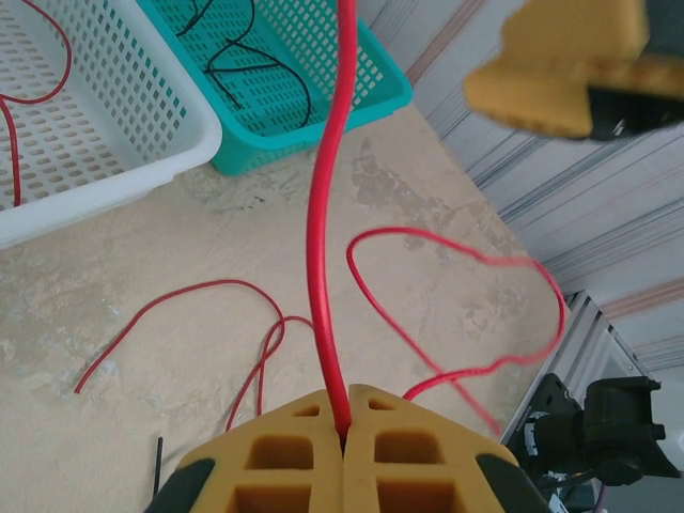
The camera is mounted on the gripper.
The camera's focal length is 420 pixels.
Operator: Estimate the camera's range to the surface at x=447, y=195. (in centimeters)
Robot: 62.3 cm.
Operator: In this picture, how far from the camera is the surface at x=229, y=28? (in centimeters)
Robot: 53.4 cm.
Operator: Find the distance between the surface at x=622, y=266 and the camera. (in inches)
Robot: 25.4 in.
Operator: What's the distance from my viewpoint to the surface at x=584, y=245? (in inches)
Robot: 26.4 in.
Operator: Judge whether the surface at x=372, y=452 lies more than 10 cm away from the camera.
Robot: No.
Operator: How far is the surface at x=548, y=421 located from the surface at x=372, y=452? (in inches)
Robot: 19.0 in.
